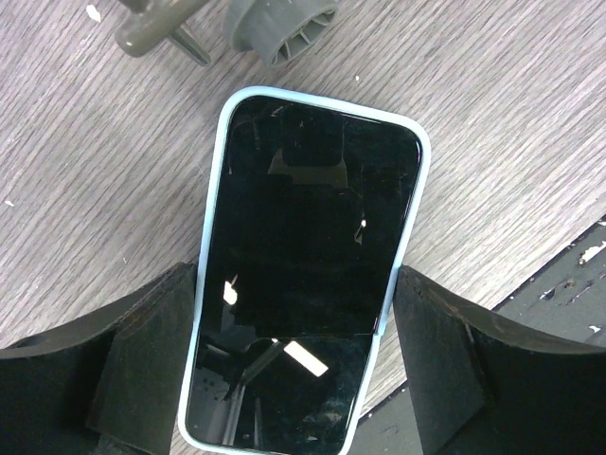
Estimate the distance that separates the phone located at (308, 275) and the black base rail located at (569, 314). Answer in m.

around 0.114m

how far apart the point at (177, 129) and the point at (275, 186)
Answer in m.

around 0.044m

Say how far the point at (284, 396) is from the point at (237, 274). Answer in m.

around 0.057m

